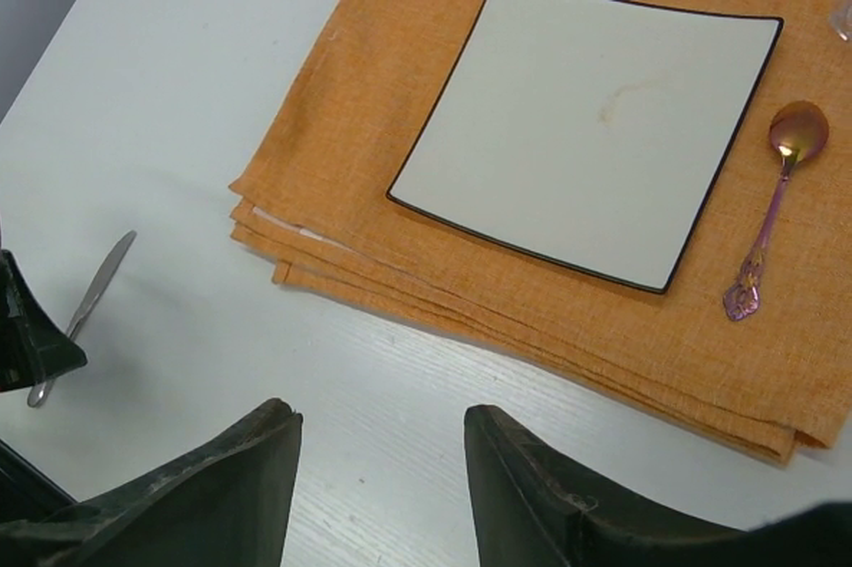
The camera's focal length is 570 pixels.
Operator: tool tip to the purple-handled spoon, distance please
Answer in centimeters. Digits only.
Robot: 36.3
